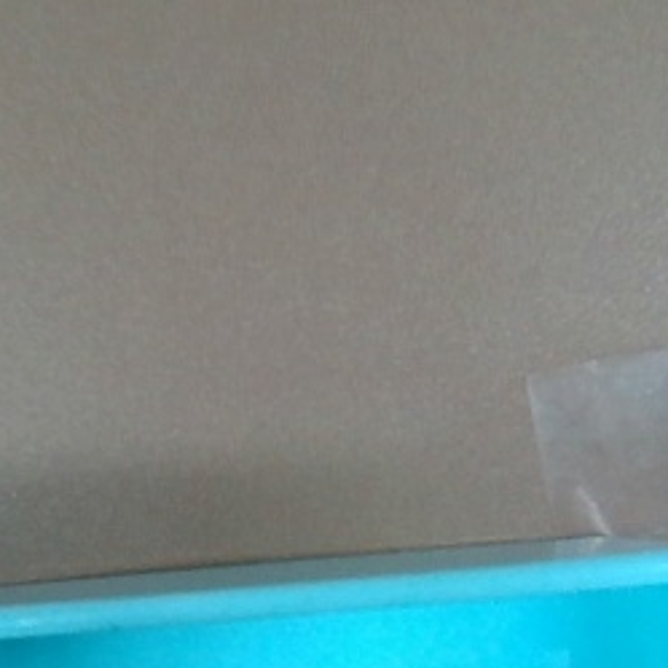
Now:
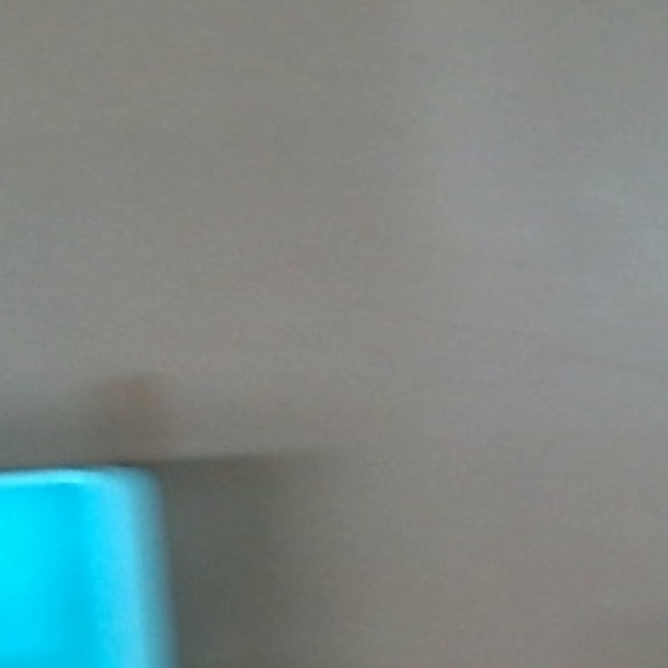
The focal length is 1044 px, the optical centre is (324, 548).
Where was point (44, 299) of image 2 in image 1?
[455, 254]
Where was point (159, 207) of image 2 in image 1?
out of view
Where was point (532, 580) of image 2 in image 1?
out of view
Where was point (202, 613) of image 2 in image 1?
out of view
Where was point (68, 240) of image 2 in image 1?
[508, 136]
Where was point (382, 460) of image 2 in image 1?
out of view
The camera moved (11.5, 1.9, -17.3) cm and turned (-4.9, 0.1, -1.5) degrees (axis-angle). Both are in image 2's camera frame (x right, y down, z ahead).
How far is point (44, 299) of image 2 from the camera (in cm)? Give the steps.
Match in image 1: (455, 254)
Lens distortion: small
With the camera's turn undone = (455, 254) rotated by (4.9, -0.1, 1.5) degrees = (466, 159)
Parallax in x = 466 - 44 = 422 px
Pixels from centre = 466 - 324 = 142 px
Depth = (focal length × move right - pixels from centre × move ahead) / parallax = (1044 × 11.5 - 142 × (-17.3)) / 422 = (12006 - (-2456.6)) / 422 = 14462.6 / 422 = 34.3 cm
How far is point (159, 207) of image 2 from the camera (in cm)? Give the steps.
Match in image 1: out of view, so can't triangulate
Depth by eye ≈ 33.3 cm
